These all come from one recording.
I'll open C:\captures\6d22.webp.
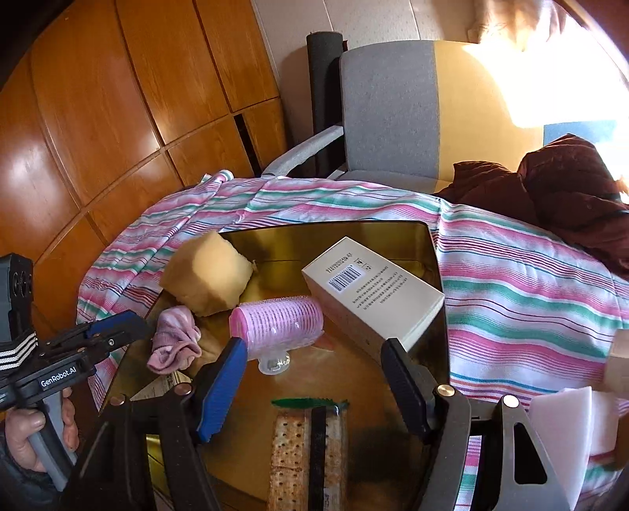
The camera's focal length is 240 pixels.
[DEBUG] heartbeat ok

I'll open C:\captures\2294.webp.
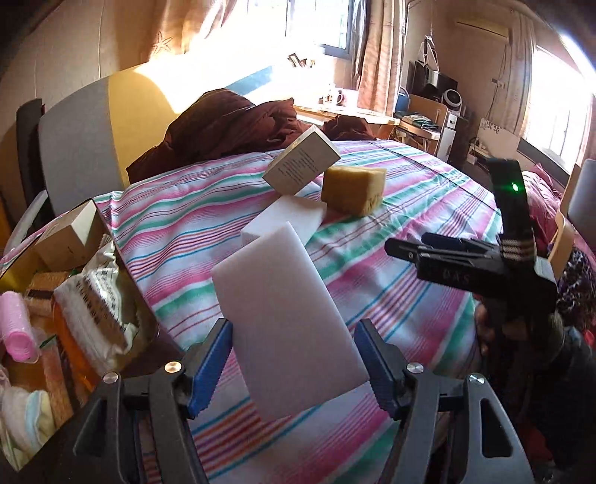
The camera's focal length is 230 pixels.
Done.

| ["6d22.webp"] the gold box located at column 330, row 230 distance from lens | 9.7 inches. |
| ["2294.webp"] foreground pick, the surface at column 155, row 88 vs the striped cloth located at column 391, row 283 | The striped cloth located at column 391, row 283. |
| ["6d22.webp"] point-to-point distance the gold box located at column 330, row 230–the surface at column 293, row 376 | 5.8 inches. |
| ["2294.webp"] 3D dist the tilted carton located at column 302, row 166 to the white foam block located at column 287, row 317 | 8.8 inches. |
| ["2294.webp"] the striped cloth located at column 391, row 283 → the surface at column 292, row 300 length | 5.2 inches. |
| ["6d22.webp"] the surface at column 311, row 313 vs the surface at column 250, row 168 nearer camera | The surface at column 311, row 313. |
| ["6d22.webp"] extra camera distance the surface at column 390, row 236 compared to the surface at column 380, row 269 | 2.6 inches. |
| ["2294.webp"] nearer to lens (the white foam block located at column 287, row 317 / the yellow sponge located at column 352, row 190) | The white foam block. |
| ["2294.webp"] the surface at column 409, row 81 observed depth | 61.1 inches. |
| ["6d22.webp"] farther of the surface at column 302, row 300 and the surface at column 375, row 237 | The surface at column 375, row 237. |
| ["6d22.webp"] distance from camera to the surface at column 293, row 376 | 7.2 inches. |
